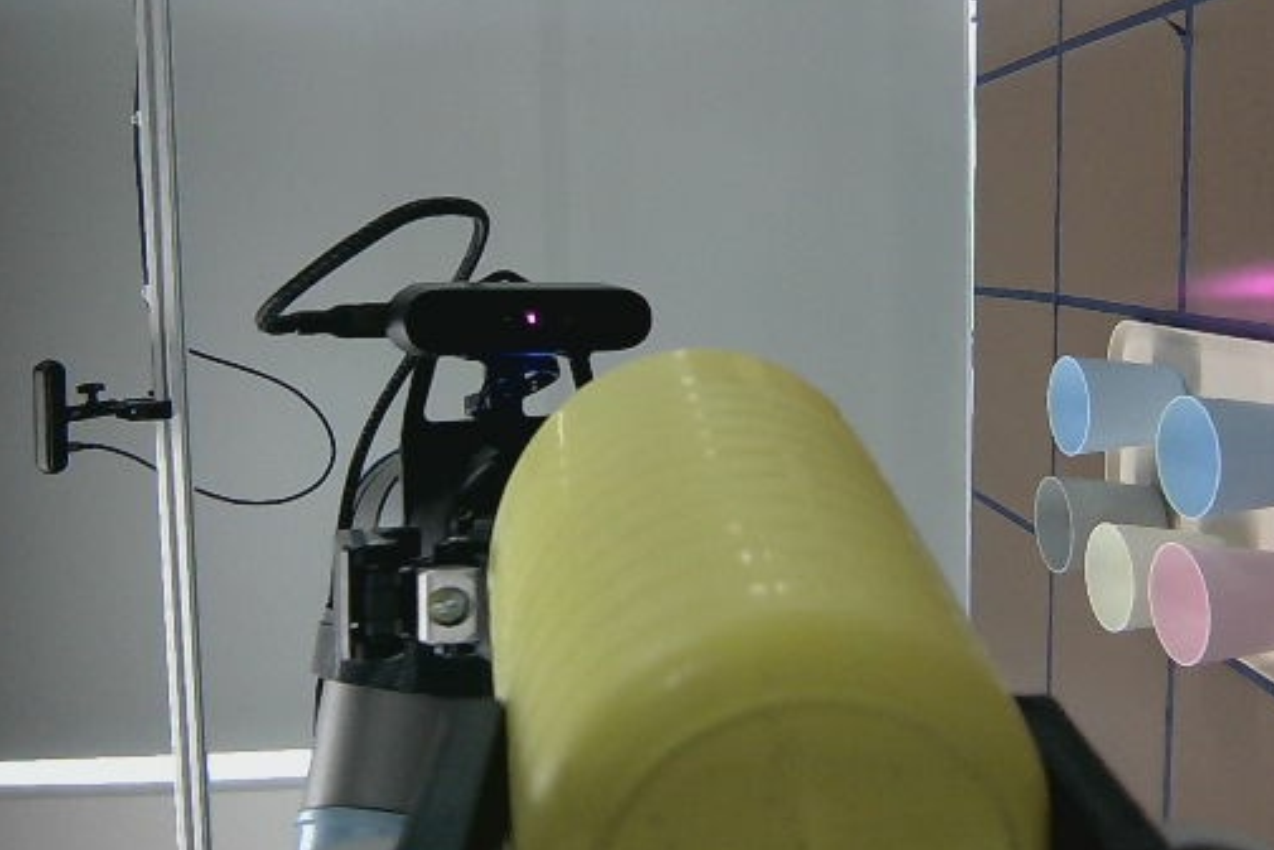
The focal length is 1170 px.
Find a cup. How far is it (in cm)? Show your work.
Position in the image: (1229, 457)
Edges: (1244, 402), (1244, 508)
Size in the image = 508 - 402 = 106 px
Physical size: about 6.4 cm
Distance = focal length * physical size / size in the image = 1170 * 6.4 / 106 = 70.6 cm
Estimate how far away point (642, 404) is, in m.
0.165
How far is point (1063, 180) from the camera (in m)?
1.106
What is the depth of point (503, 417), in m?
0.418
